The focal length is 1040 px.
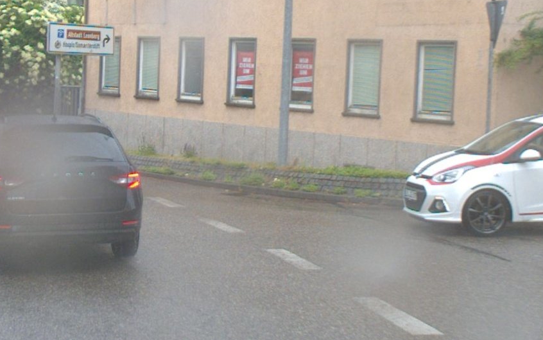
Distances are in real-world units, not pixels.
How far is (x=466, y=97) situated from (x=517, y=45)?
4.29ft

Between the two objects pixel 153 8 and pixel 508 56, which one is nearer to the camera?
pixel 508 56

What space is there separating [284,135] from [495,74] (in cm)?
408

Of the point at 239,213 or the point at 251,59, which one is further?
the point at 251,59

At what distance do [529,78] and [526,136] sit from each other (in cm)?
714

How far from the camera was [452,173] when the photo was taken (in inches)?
533

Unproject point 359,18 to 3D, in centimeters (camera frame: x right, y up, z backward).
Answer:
(184, 301, -2185)

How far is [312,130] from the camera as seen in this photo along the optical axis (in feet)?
75.0

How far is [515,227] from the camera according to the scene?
14.1 meters

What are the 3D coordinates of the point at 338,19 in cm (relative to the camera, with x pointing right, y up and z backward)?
(144, 307, -2229)

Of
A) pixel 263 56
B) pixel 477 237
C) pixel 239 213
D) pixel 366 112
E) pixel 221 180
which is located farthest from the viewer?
pixel 263 56

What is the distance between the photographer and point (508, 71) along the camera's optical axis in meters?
19.8

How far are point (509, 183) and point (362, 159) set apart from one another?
859cm

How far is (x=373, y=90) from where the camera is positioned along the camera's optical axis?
860 inches

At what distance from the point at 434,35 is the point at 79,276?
493 inches

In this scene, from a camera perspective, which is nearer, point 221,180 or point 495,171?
point 495,171

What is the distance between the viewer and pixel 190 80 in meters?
26.3

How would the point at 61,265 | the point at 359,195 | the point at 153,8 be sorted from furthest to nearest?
the point at 153,8, the point at 359,195, the point at 61,265

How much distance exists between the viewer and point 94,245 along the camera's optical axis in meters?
9.71

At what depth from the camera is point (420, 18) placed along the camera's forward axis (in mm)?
20839

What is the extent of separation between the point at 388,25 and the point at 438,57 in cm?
129

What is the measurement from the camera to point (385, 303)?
8.73 m

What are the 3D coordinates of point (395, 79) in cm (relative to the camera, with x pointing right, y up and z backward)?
(250, 175, -2127)
